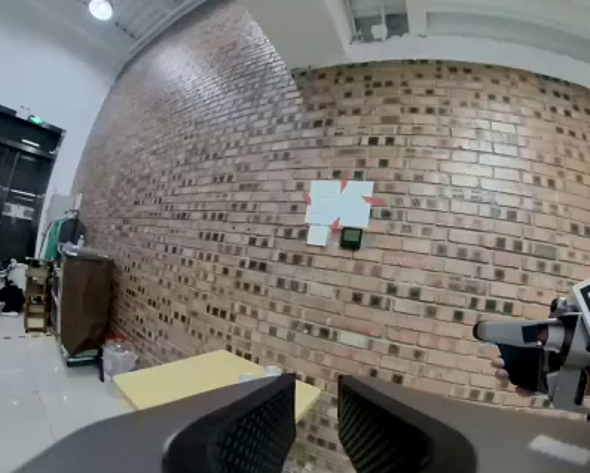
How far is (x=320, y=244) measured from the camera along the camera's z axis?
1.004 metres

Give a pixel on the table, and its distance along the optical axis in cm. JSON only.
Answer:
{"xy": [192, 377], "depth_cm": 76.7}

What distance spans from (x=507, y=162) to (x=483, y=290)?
0.557 metres

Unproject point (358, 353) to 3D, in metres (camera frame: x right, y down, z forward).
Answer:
(0.263, 0.481, 0.822)

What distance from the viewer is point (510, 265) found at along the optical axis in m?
0.633

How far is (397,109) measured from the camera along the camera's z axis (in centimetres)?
97.8

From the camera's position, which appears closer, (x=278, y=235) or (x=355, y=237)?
(x=355, y=237)

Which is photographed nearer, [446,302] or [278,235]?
[446,302]

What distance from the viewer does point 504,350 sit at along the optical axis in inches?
7.48

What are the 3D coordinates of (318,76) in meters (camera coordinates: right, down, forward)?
(0.128, -0.980, 1.243)

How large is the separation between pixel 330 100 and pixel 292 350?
1.316 meters

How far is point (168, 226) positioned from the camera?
1.567 metres

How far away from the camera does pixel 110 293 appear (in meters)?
1.902

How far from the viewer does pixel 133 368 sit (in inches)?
56.24

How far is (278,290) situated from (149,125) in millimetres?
2421

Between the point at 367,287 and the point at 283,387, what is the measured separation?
854 mm

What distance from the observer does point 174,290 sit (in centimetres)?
140.4

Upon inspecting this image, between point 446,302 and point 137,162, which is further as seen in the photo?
point 137,162
